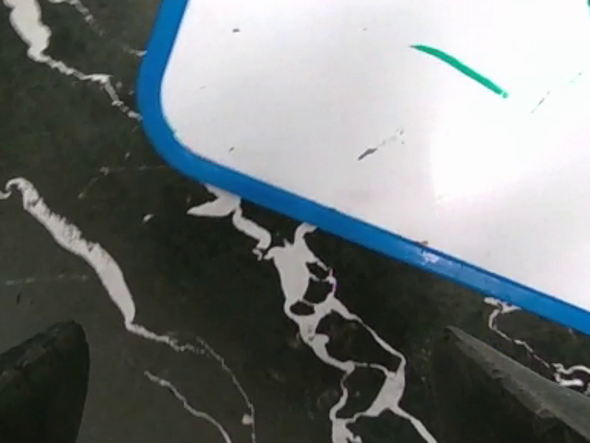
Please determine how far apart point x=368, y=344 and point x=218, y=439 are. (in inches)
2 in
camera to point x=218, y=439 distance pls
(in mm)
191 mm
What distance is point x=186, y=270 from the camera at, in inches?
7 in
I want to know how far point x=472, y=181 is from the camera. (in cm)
17 cm
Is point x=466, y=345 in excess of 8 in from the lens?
no
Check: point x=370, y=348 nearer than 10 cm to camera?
no
